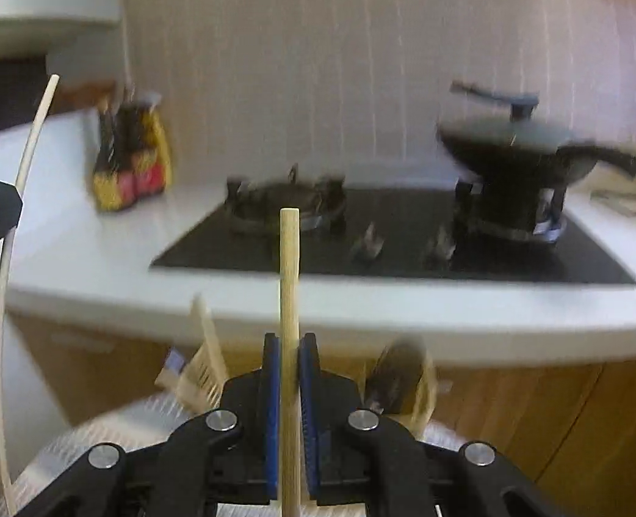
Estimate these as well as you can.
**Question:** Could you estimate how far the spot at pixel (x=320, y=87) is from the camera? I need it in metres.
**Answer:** 0.830 metres, roughly.

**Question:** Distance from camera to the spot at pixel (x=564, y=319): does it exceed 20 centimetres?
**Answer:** Yes

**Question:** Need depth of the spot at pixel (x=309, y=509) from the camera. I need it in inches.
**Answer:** Maybe 11.5 inches.

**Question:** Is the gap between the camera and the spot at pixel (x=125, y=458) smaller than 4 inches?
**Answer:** Yes

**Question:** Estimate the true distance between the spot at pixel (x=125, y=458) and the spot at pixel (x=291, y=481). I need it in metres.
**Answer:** My estimate is 0.069 metres.

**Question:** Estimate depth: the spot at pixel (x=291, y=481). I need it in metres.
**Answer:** I'd estimate 0.112 metres.

